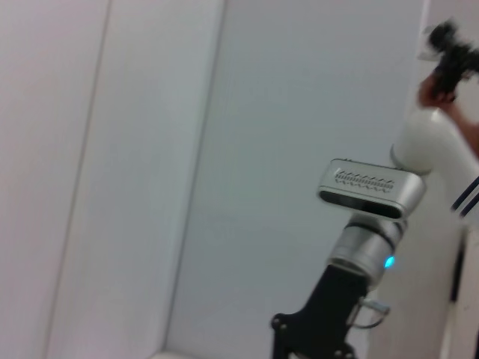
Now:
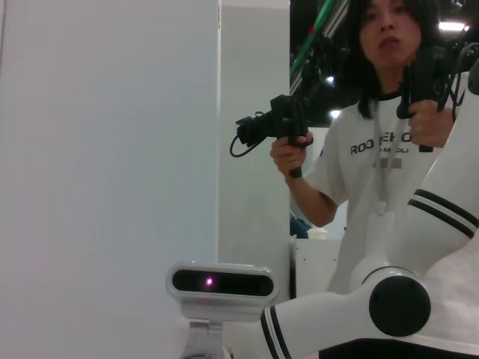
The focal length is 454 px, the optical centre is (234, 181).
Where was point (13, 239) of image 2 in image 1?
[219, 168]
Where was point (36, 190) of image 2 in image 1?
[241, 130]
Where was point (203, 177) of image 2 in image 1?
[391, 134]
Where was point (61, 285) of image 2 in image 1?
[252, 212]
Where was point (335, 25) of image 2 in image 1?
out of view
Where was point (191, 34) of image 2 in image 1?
out of view
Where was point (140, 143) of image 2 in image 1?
[334, 96]
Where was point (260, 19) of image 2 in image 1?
out of view
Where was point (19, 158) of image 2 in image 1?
[231, 101]
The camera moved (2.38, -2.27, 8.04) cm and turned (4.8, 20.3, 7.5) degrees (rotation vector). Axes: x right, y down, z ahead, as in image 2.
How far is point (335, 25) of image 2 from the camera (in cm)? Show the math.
Same point in image 1: out of view, so can't triangulate
Depth ≈ 477.4 cm
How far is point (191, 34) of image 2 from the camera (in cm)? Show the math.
Same point in image 1: out of view, so can't triangulate
Depth ≈ 84.3 cm
